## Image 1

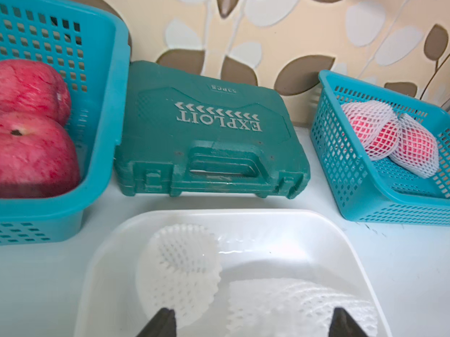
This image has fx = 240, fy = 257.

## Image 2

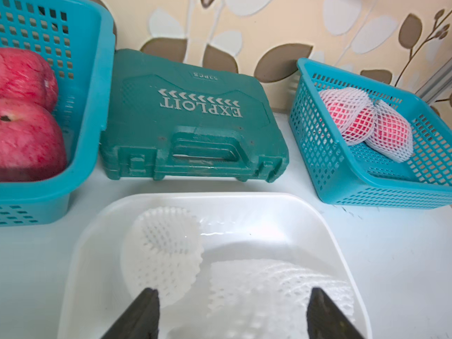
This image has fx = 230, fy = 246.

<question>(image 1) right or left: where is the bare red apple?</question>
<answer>left</answer>
